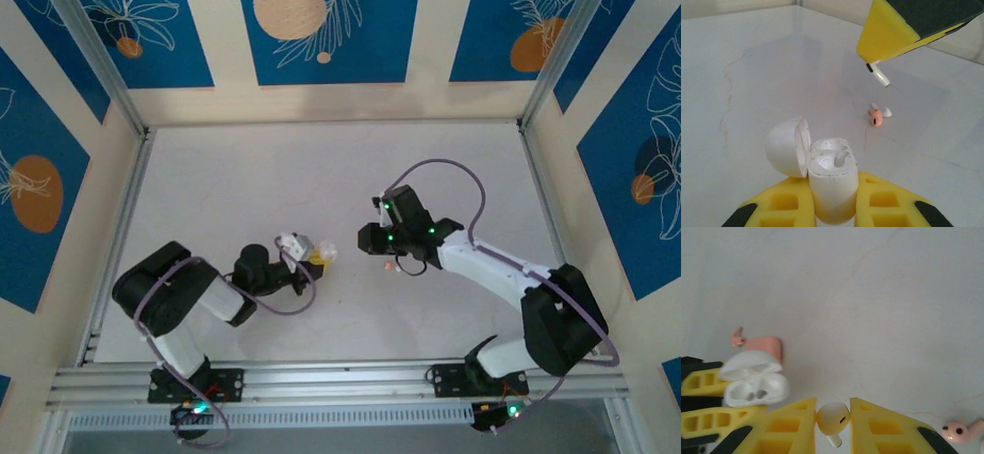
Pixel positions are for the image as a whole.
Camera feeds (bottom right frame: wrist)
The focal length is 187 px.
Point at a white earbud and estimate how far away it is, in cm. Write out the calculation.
Location: (831, 420)
Endpoints: (826, 435), (838, 402)
Size in the image = √((838 - 826)² + (435 - 402)²) = 35 px
Real size ≈ 1.6 cm
Depth = focal length × real size / size in the image = 187 × 1.6 / 35 = 8.5 cm
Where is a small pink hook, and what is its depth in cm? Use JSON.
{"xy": [736, 338], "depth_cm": 28.3}
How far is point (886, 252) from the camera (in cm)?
19.1
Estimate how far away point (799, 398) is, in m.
0.231
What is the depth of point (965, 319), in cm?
15.5
